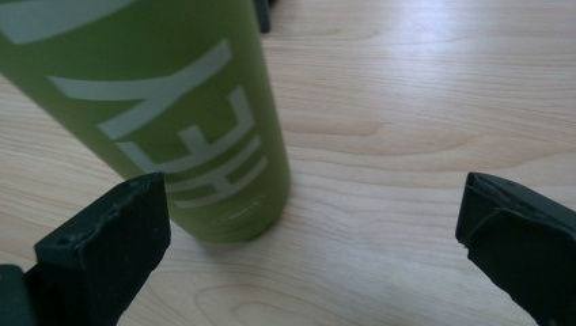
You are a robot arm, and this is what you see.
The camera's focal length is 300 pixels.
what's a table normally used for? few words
putting things on, working or eating at
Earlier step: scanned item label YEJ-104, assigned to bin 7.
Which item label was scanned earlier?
YEJ-104
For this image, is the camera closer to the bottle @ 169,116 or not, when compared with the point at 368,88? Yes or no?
Yes.
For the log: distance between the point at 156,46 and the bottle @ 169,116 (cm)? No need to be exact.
2 centimetres.
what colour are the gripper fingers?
black
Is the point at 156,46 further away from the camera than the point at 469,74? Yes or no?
No.
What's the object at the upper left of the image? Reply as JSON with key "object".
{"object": "bottle"}
